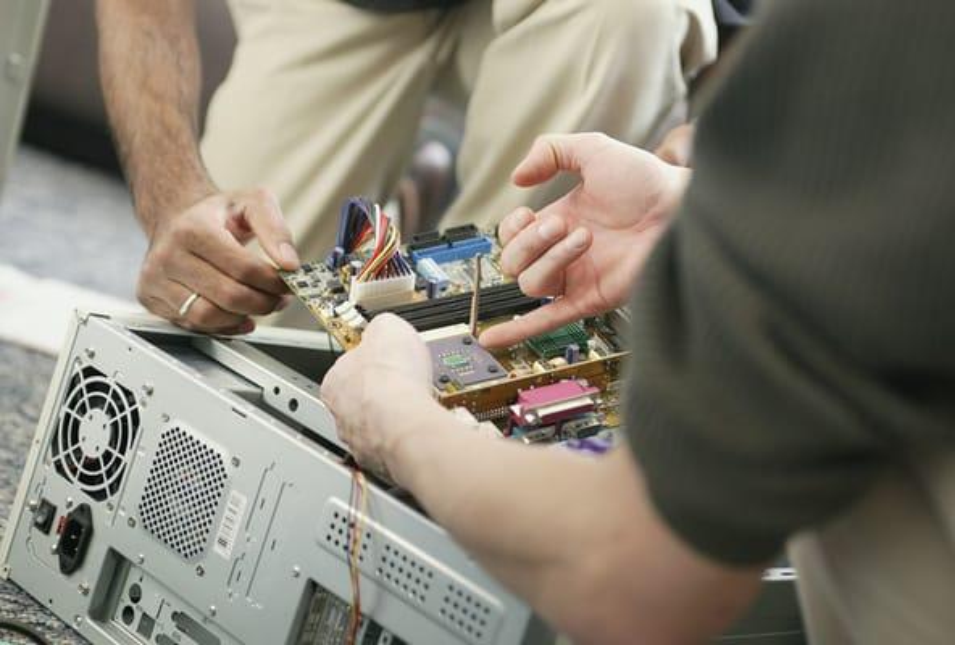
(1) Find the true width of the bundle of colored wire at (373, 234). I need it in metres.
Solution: 0.04
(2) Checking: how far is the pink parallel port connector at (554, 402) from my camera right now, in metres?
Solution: 1.25
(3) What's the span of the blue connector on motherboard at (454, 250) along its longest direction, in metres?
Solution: 0.06
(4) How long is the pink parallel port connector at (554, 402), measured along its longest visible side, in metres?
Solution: 0.06
